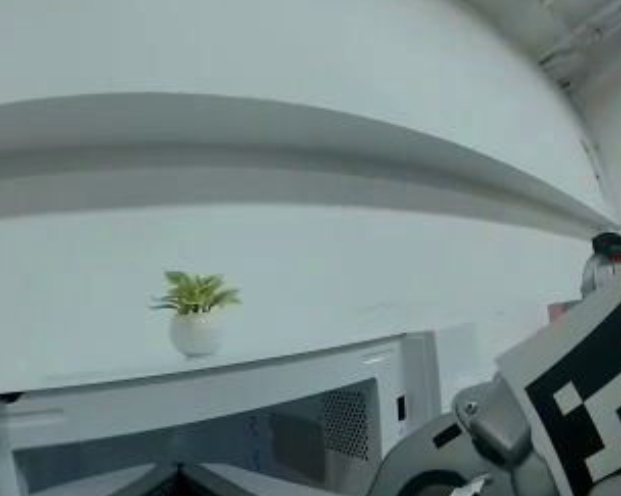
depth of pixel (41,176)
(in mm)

Depth: 475 millimetres.

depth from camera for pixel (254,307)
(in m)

Estimated at 0.640 metres.

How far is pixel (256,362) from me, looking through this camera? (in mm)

The depth is 193 millimetres.

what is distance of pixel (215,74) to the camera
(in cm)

About 58.1 centimetres.

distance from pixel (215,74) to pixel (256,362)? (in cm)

roughly 59.3 centimetres

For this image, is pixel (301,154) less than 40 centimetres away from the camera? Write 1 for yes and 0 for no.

0

